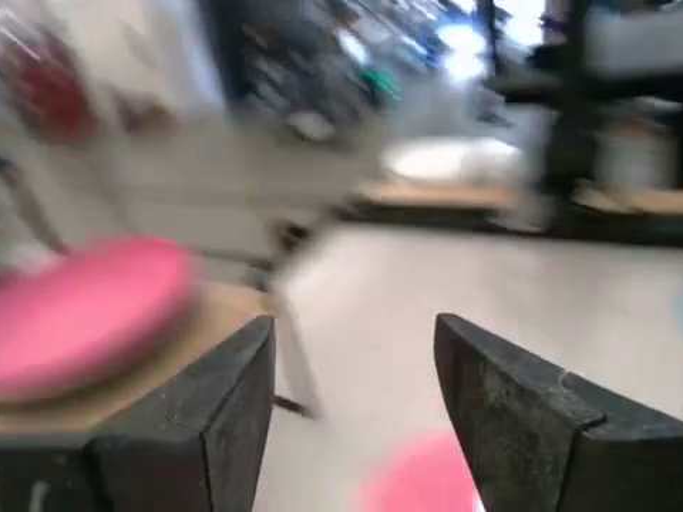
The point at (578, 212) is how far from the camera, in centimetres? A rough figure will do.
66 centimetres.
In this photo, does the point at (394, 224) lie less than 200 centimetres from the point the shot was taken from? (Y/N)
Y.
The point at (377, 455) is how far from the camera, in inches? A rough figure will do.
16 inches.
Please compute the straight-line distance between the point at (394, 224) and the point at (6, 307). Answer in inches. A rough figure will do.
23 inches.
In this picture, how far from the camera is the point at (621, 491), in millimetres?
52 millimetres.
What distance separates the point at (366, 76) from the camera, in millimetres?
4942 millimetres.
